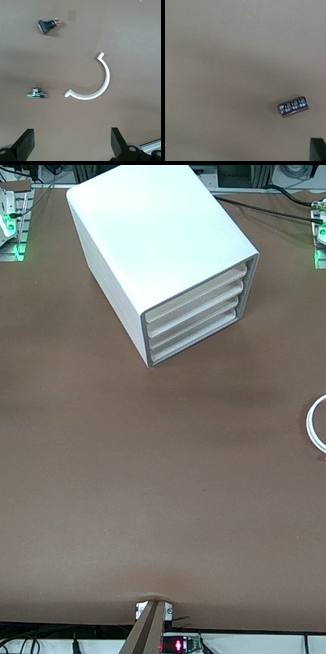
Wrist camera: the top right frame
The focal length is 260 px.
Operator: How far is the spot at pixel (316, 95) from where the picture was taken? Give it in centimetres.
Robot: 57.9 centimetres
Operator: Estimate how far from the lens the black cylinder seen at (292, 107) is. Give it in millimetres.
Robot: 567 millimetres
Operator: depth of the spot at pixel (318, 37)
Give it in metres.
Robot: 0.545 metres
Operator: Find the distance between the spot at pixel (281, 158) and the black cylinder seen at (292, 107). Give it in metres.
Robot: 0.139 metres
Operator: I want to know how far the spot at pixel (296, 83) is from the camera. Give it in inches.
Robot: 22.7 inches
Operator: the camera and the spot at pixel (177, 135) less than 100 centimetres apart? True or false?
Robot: true
